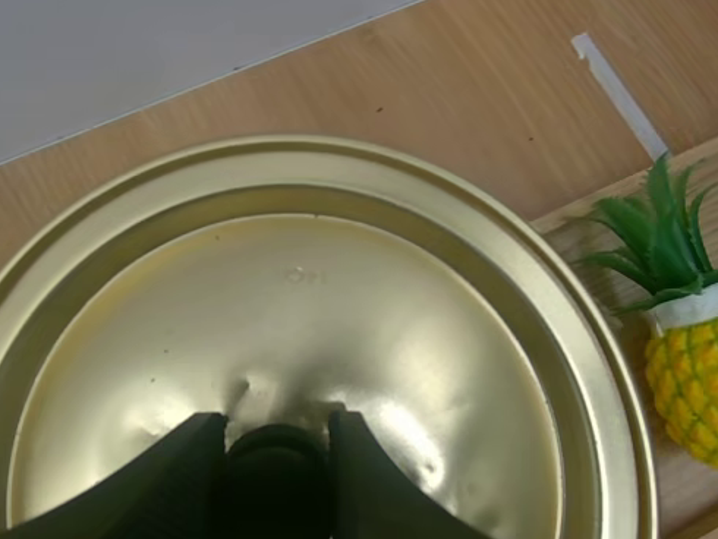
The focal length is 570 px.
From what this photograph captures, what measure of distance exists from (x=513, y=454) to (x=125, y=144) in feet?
0.83

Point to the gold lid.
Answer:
[299, 292]

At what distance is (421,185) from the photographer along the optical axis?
155 millimetres

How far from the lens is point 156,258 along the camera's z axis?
0.500 ft

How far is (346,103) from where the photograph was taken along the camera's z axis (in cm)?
31.8

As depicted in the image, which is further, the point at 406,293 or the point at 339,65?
the point at 339,65

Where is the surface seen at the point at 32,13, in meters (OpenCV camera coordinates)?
(-0.153, -0.120, 0.264)

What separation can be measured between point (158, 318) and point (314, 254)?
0.147ft

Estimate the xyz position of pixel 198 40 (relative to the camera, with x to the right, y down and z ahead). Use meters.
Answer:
(-0.085, -0.121, 0.300)

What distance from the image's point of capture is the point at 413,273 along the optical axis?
155 mm

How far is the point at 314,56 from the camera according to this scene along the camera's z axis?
0.33 metres

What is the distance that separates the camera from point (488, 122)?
320 mm

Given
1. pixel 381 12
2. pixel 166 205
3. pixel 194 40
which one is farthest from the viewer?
pixel 381 12

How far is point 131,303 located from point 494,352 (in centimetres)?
9.8

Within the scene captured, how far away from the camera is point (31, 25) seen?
267 millimetres

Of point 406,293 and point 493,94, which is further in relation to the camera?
point 493,94

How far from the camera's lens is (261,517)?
110mm

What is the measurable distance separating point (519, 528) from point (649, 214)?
0.505ft
